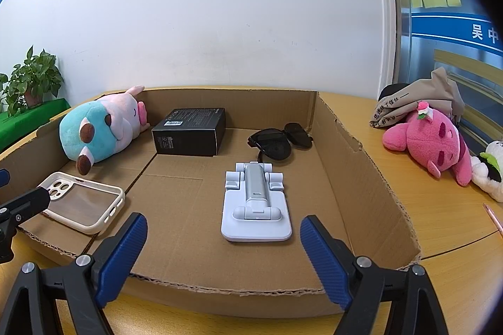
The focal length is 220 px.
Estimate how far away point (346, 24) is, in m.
0.644
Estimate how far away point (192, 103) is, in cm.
39.2
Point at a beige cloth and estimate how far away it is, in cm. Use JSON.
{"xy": [394, 111], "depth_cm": 39.4}
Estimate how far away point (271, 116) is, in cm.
38.3
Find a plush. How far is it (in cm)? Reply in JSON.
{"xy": [97, 129], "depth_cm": 26.9}
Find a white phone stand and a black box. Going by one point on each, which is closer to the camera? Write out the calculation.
White phone stand: pixel (256, 210), depth ≈ 18.5 cm
Black box: pixel (189, 130), depth ≈ 30.3 cm
Depths: 18.5 < 30.3
Closer: white phone stand
